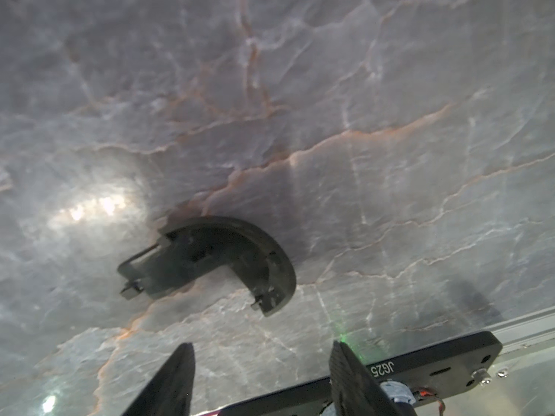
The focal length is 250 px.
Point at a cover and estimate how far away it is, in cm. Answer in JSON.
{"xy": [219, 255], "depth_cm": 8.9}
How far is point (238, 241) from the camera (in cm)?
8.7
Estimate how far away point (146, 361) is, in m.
0.113
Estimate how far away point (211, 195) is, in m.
0.076
